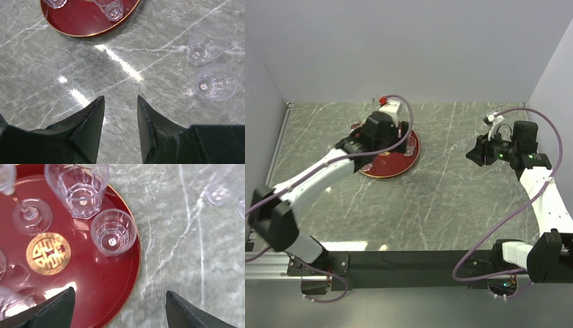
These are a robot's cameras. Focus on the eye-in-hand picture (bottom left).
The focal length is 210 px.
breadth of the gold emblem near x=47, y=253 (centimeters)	7
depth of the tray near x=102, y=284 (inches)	14
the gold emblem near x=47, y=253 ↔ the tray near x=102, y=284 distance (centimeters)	10
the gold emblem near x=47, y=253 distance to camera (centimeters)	34
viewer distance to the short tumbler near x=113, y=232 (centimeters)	35
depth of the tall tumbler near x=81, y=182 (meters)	0.35
